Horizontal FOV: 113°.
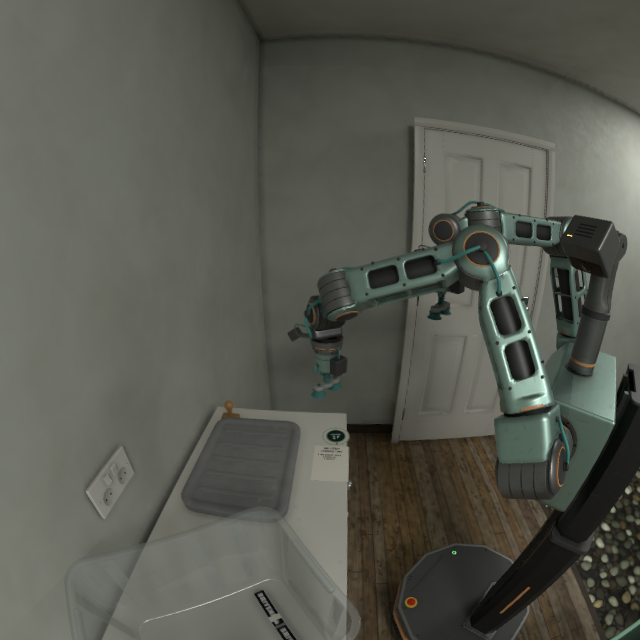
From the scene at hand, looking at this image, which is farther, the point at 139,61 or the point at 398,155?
the point at 398,155

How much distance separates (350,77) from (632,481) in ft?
10.65

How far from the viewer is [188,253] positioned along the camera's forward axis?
92.5cm

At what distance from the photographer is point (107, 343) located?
1.824 ft

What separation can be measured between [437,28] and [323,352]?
179.5 centimetres

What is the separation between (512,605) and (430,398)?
1.48m

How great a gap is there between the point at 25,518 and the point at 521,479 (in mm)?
754

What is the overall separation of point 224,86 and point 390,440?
2.29 m

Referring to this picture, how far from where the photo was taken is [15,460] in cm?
29.2

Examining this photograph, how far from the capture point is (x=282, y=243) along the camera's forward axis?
1.82 metres

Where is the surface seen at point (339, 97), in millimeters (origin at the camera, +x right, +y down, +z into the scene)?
(108, -1230, 1503)

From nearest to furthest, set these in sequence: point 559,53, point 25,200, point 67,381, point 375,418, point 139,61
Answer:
1. point 25,200
2. point 67,381
3. point 139,61
4. point 559,53
5. point 375,418

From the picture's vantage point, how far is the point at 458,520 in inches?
57.19

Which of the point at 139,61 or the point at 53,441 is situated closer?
the point at 53,441

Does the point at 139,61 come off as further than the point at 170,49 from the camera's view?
No

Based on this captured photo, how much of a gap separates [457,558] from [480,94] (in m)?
2.38

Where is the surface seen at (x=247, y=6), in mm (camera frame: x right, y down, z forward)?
(-344, -1488, 1001)

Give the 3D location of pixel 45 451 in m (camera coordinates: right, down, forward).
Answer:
(-0.441, 0.211, 0.359)

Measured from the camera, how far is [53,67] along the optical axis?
0.28 metres

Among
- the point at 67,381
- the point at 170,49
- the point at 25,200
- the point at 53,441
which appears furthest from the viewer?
the point at 170,49

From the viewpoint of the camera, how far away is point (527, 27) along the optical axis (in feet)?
2.95

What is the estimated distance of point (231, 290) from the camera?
135.7cm

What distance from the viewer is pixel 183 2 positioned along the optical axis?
1.887 feet
